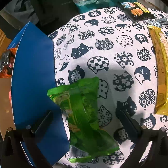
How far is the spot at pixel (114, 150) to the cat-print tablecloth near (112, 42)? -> ~200mm
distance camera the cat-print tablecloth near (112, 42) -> ~147mm
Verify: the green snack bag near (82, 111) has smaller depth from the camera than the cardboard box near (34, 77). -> yep
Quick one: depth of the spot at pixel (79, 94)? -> ~87mm
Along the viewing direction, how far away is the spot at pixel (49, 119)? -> ~100mm
